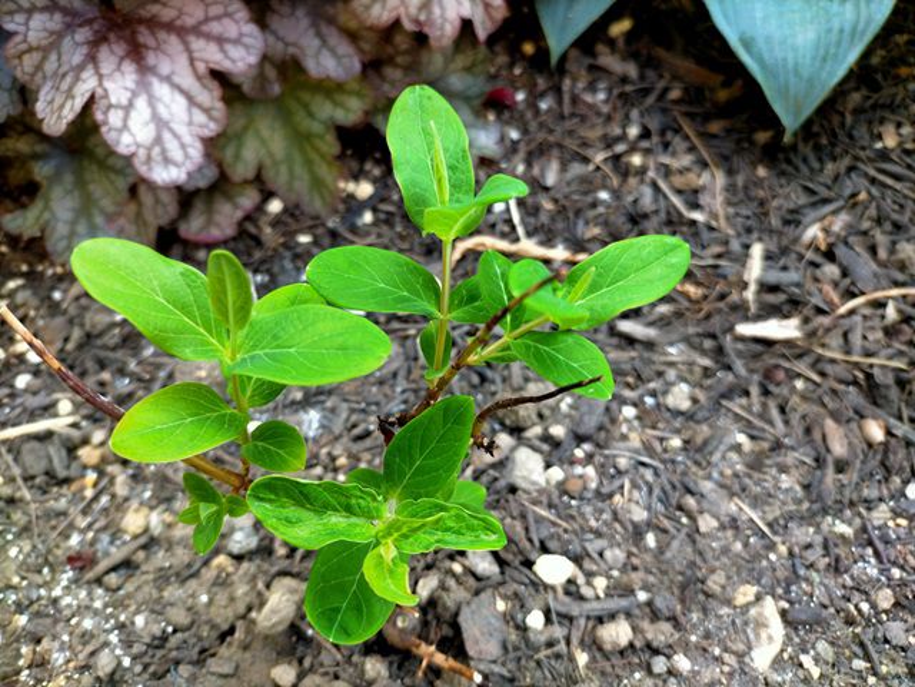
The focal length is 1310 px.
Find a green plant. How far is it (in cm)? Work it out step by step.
Location: (356, 348)
Edges: (133, 460), (669, 236)
Apparent size = sqrt((669 - 133)**2 + (460 - 236)**2) = 581 px
True size ~ 18.6 cm
Depth = focal length * true size / apparent size = 1310 * 18.6 / 581 = 41.9 cm
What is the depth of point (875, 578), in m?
0.57
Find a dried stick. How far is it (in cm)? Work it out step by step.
Location: (471, 351)
Edges: (399, 425), (554, 272)
Apparent size = sqrt((554 - 399)**2 + (425 - 272)**2) = 218 px
True size ~ 7.3 cm
Depth = focal length * true size / apparent size = 1310 * 7.3 / 218 = 43.9 cm
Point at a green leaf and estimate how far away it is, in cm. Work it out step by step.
Location: (310, 347)
Edges: (239, 349), (389, 344)
Apparent size = sqrt((389 - 239)**2 + (349 - 344)**2) = 150 px
True size ~ 4.6 cm
Depth = focal length * true size / apparent size = 1310 * 4.6 / 150 = 40.2 cm
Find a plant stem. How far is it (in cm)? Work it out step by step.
Location: (443, 302)
Edges: (439, 368), (449, 239)
Apparent size = sqrt((449 - 439)**2 + (368 - 239)**2) = 129 px
True size ~ 4.3 cm
Depth = focal length * true size / apparent size = 1310 * 4.3 / 129 = 43.7 cm
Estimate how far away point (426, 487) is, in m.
0.44
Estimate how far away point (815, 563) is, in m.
0.58
